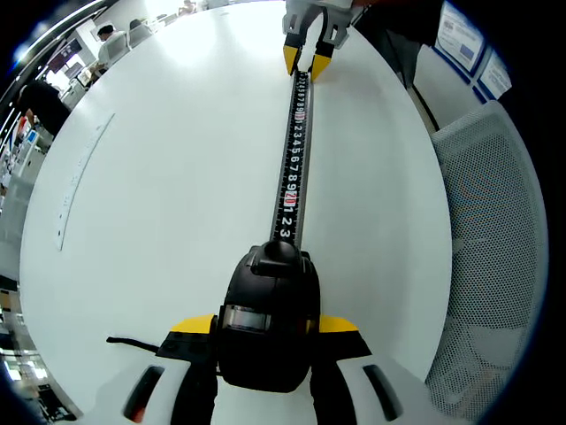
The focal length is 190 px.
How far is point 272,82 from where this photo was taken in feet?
0.705

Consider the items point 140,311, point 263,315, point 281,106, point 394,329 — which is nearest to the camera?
point 263,315

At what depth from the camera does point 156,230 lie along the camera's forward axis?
0.566 ft

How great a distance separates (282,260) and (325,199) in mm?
98

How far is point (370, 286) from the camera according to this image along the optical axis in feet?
0.471

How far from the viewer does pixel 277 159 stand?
180 millimetres

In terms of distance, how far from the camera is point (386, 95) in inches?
7.87

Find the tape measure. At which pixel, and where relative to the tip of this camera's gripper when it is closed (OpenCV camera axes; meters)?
[268, 324], offset (-0.005, -0.017, -0.045)

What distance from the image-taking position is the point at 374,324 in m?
0.134

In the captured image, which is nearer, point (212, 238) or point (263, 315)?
point (263, 315)

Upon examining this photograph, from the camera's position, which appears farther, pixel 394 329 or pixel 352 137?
pixel 352 137

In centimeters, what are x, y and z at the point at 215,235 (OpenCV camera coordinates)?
(-5.3, 1.0, 16.6)

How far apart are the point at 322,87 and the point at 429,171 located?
0.183m

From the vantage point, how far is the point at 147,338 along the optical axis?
14.4 cm

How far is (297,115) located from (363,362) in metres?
0.228

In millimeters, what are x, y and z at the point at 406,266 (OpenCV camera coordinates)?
(128, 41, 143)

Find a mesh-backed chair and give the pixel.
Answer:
(495, 222)

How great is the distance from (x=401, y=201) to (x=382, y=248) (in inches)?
2.21

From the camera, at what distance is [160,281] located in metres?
0.159
